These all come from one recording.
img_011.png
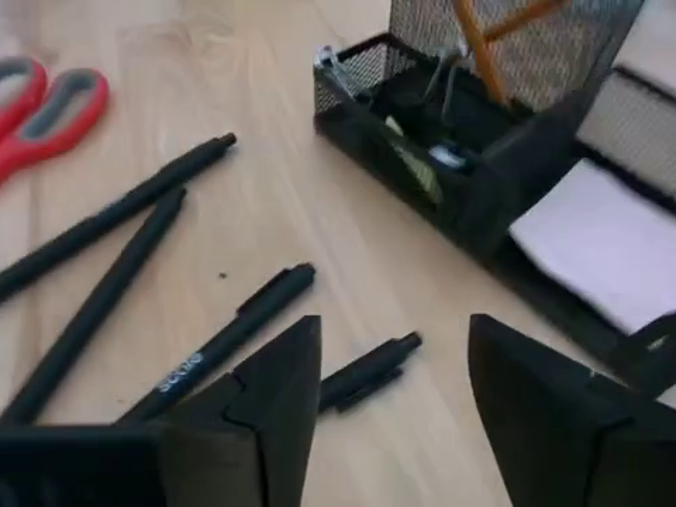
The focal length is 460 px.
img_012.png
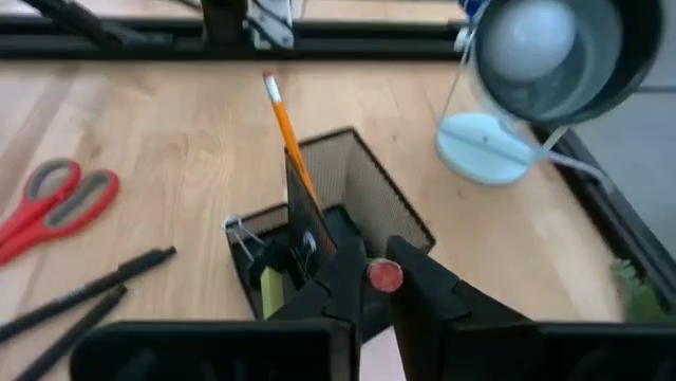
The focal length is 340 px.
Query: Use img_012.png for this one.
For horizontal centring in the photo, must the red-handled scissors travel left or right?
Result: right
